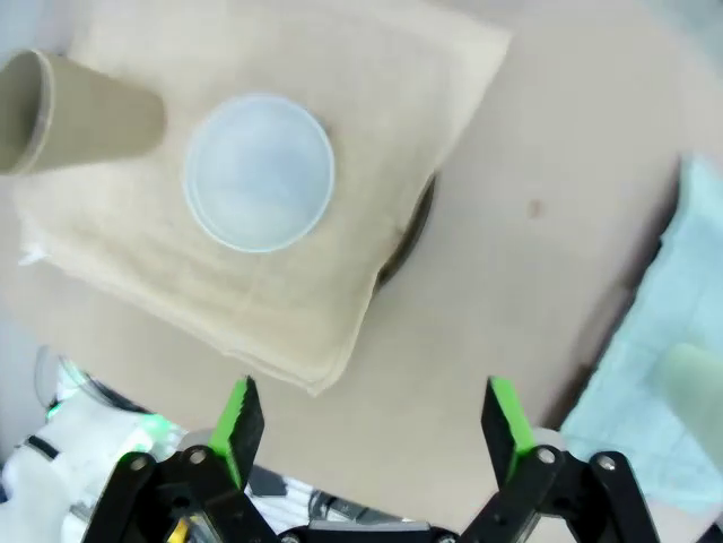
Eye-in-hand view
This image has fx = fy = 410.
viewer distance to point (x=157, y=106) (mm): 310
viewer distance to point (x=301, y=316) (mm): 358
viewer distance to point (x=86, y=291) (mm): 381
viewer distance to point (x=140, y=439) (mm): 559
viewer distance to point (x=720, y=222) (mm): 294
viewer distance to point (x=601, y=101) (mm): 299
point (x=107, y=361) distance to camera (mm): 398
